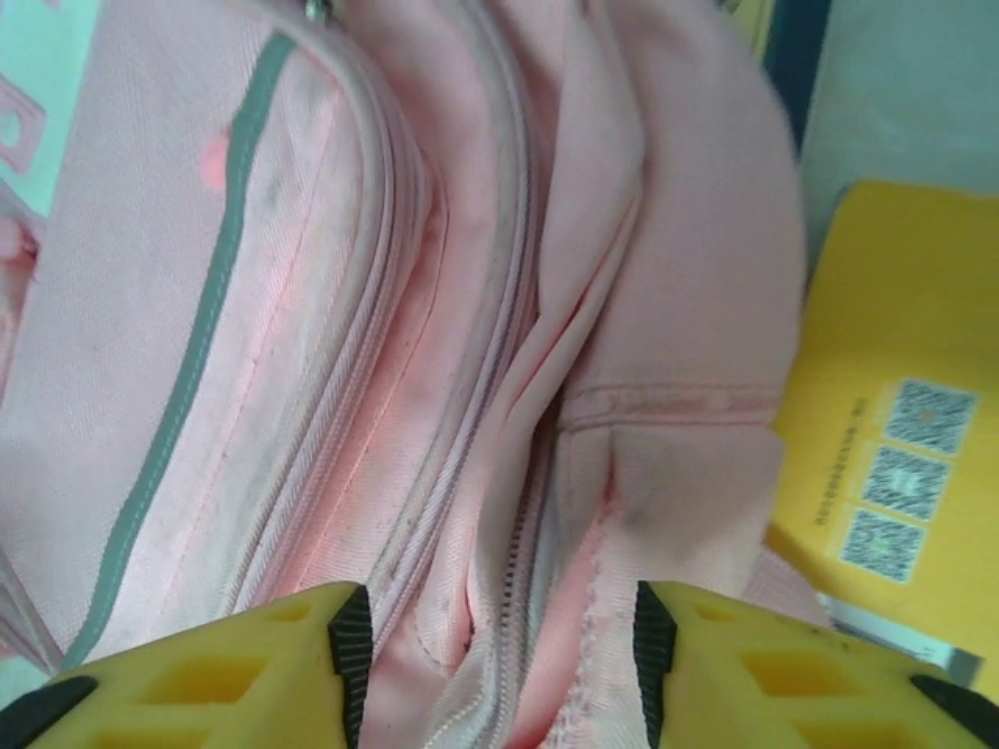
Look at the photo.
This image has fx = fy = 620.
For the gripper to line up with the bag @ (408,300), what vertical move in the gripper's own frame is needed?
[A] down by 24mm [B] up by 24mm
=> B
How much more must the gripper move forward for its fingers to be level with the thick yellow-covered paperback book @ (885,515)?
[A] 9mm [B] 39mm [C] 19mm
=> B
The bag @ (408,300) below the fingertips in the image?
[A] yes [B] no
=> B
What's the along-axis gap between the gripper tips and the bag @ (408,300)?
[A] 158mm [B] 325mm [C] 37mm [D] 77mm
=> D
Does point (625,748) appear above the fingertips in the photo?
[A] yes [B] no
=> B
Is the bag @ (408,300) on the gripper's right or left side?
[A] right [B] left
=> B
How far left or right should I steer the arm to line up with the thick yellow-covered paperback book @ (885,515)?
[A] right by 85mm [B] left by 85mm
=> A
